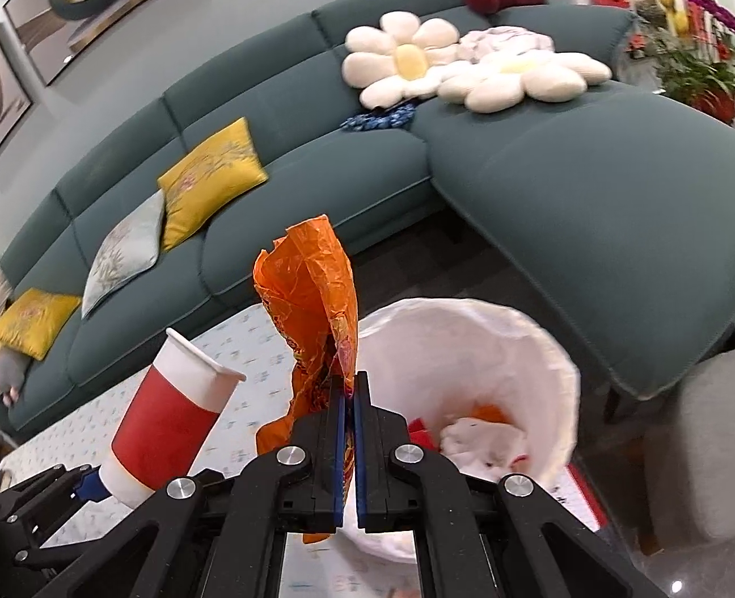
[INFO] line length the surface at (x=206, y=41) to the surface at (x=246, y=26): 7.3 inches
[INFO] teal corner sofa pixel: (x=575, y=172)
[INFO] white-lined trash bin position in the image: (x=546, y=371)
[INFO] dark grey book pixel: not in view
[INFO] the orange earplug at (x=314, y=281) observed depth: not found
